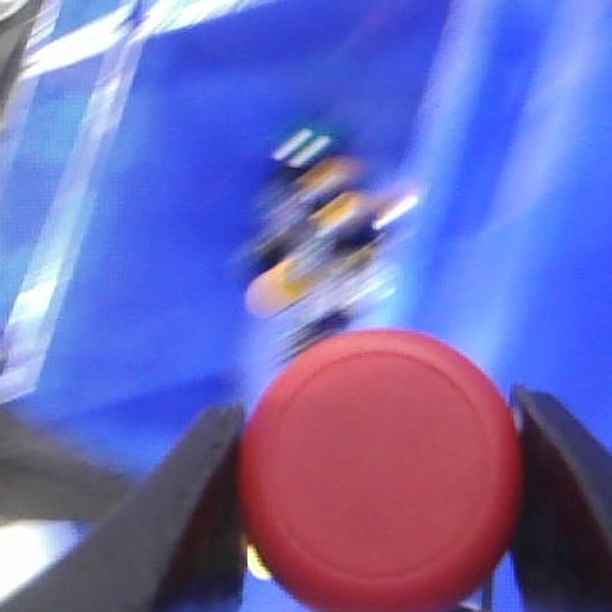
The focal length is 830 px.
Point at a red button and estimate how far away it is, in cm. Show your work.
Location: (380, 468)
Edge pixels: (241, 478), (521, 478)
Apparent size = 521 - 241 = 280 px
True size: about 3.5 cm
Distance from the camera = focal length * true size / apparent size = 830 * 3.5 / 280 = 10.4 cm
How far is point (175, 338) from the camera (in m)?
0.660
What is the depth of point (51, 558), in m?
0.253
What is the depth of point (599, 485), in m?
0.087
